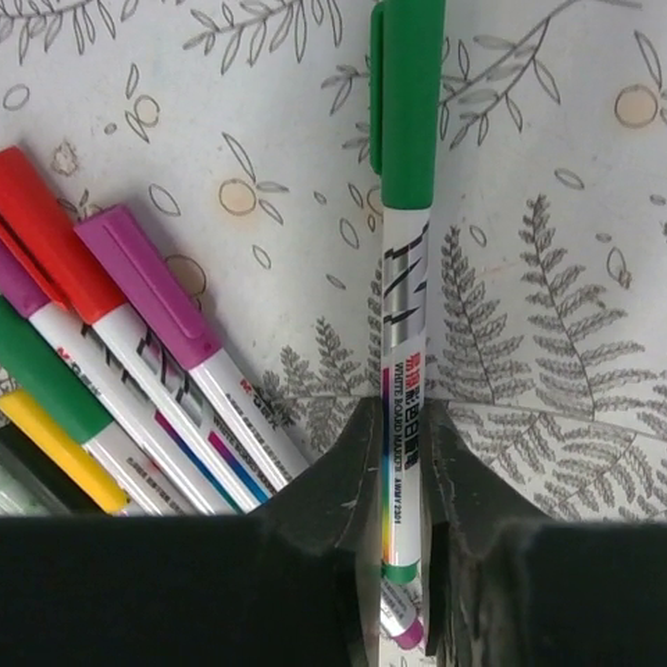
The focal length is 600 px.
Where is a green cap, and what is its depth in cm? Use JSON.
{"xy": [2, 332], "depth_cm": 14.1}
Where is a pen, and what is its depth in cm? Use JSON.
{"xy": [113, 236], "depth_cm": 13.1}
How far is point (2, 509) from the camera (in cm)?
17.5
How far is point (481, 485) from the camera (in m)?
0.09
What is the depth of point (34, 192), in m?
0.13
